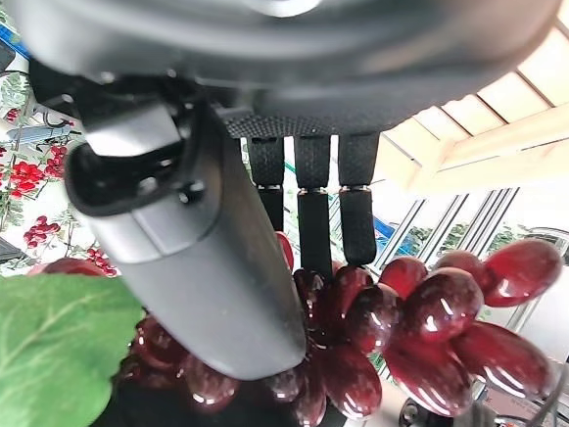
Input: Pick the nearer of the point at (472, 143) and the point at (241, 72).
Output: The point at (241, 72).
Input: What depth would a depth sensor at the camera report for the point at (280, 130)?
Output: About 0.07 m.
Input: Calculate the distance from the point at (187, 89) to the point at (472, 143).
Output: About 0.54 m.
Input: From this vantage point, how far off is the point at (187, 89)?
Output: About 0.05 m.
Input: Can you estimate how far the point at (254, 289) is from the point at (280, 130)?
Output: About 0.04 m.
